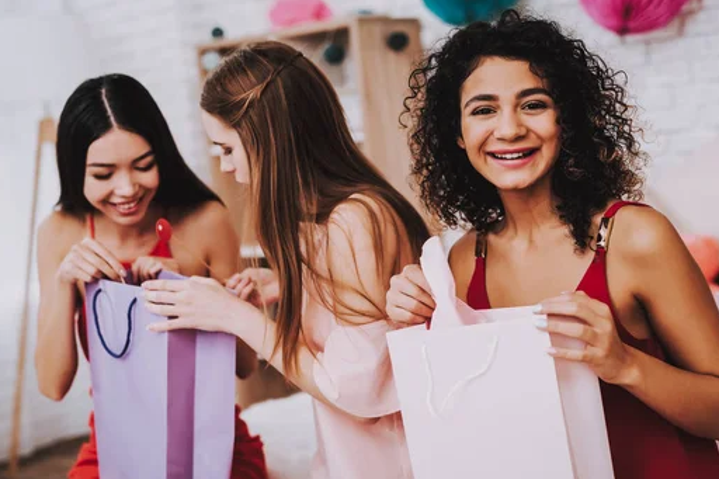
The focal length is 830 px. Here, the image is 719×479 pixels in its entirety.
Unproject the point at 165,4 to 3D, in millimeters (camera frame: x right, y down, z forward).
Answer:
(-948, -1144, 4066)

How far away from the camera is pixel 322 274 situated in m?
1.35

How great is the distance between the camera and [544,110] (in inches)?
46.7

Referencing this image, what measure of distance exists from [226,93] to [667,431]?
2.85 feet

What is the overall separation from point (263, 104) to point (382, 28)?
189 centimetres

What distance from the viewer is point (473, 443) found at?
1011 millimetres

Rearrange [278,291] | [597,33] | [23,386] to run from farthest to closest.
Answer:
1. [23,386]
2. [597,33]
3. [278,291]

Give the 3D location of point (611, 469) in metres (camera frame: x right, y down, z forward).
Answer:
(0.30, 0.28, 1.00)

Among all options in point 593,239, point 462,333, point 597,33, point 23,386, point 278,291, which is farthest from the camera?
point 23,386

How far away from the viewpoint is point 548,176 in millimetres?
1264

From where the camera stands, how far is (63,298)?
1.63m

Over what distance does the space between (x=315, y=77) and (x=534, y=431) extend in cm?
74

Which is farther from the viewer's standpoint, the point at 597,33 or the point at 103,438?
the point at 597,33

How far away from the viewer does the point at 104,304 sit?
1476 mm

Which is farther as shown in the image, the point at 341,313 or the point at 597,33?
the point at 597,33

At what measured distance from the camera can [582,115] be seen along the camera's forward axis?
120 centimetres

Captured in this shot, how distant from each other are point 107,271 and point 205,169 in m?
2.64

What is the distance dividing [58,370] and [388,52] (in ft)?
6.32

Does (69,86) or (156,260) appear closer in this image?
(156,260)

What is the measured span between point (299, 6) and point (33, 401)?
2036 mm

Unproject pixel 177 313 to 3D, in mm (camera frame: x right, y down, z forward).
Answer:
(-287, 117, 1326)

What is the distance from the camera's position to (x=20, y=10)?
381cm

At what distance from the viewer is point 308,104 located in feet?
4.65
